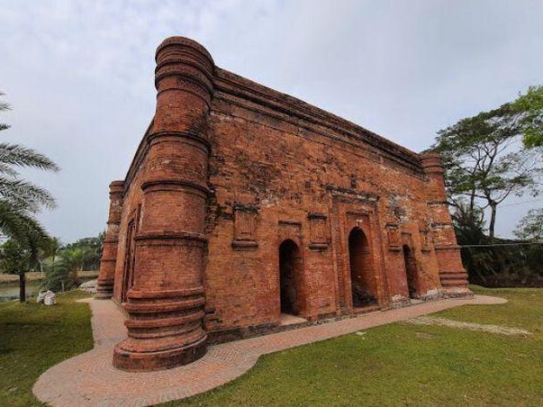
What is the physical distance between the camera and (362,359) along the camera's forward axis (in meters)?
5.35

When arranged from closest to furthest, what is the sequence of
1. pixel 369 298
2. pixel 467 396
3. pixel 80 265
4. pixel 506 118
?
1. pixel 467 396
2. pixel 369 298
3. pixel 506 118
4. pixel 80 265

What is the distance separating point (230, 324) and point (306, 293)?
7.85 feet

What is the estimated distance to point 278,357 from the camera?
5.45 metres

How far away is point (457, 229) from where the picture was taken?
21.0 metres

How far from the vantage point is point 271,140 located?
340 inches

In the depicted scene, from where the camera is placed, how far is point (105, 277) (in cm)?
1582

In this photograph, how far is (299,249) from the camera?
851 cm

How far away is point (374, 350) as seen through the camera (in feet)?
19.1

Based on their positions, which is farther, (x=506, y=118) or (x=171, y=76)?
(x=506, y=118)

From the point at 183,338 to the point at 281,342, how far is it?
2.20m

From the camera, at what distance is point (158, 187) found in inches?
237

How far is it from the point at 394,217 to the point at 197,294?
8819 millimetres

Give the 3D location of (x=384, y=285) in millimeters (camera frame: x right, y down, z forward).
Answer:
(3964, 2874, 10450)

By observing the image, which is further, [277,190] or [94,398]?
[277,190]

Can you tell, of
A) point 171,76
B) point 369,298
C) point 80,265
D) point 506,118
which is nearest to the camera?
point 171,76

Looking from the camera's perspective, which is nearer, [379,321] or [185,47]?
[185,47]

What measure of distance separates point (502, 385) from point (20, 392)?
22.4ft

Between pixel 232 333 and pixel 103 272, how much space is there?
12206 millimetres

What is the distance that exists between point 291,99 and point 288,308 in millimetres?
6378

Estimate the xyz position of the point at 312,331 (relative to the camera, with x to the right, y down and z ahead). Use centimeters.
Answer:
(101, 319, 744)

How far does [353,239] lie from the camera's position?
11.0 metres

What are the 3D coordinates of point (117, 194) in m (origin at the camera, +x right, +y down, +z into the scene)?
(-8.63, -0.49, 16.68)
